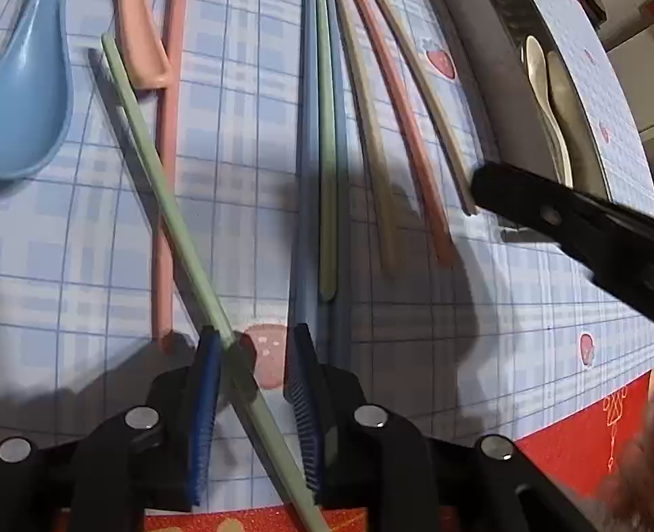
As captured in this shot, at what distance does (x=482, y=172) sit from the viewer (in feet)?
0.521

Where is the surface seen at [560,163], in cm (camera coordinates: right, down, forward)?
(16.9, -6.8, 25.7)

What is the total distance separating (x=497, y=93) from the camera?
9.56 inches

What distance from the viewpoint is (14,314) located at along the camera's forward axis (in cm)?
10.5

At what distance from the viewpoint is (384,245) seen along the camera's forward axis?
184 mm

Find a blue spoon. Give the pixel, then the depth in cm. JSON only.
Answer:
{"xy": [22, 94], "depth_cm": 10.5}

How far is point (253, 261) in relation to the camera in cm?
15.2

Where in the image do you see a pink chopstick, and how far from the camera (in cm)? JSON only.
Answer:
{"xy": [170, 128], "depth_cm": 14.0}

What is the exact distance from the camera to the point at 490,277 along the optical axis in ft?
0.722

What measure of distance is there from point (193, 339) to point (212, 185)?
5.7 cm

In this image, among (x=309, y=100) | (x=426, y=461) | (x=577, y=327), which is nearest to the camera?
(x=426, y=461)

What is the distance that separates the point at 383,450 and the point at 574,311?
264 millimetres

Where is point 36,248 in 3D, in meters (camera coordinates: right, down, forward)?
(-0.094, -0.005, 0.112)

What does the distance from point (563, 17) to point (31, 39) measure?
2.057ft

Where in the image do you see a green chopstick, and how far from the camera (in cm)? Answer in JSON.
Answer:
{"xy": [159, 189], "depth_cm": 13.1}

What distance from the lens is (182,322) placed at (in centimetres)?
13.4

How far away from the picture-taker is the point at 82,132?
126 mm

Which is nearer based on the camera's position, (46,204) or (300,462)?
(46,204)

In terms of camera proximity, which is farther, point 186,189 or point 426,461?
point 186,189

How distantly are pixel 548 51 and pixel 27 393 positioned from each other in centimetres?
39.6
